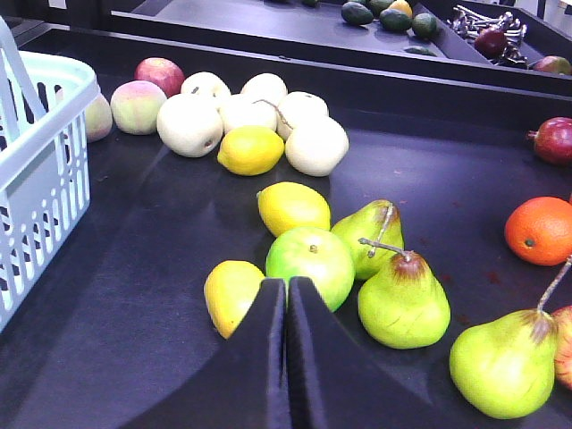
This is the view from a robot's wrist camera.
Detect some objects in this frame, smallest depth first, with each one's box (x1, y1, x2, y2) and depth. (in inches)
- green pear: [450, 257, 572, 419], 12.9 in
- yellow lemon: [204, 260, 265, 339], 14.2 in
- green pear: [358, 251, 450, 349], 14.3 in
- white plastic basket: [0, 17, 99, 332], 14.6 in
- red apple: [551, 305, 572, 390], 14.8 in
- black tray: [0, 24, 572, 429], 15.0 in
- green apple: [265, 226, 355, 312], 15.0 in
- green pear: [331, 199, 404, 280], 16.4 in
- yellow lemon: [257, 181, 331, 237], 18.0 in
- orange fruit: [504, 197, 572, 266], 19.0 in
- yellow lemon: [217, 125, 284, 176], 21.9 in
- white round fruit: [157, 94, 223, 157], 22.3 in
- white round fruit: [285, 116, 349, 177], 22.4 in
- peach: [110, 80, 167, 135], 23.8 in
- white round fruit: [219, 94, 276, 133], 24.0 in
- white round fruit: [276, 91, 329, 140], 25.2 in
- white round fruit: [181, 72, 231, 107], 25.8 in
- white round fruit: [240, 72, 288, 105], 26.7 in
- red apple: [134, 57, 185, 97], 26.8 in

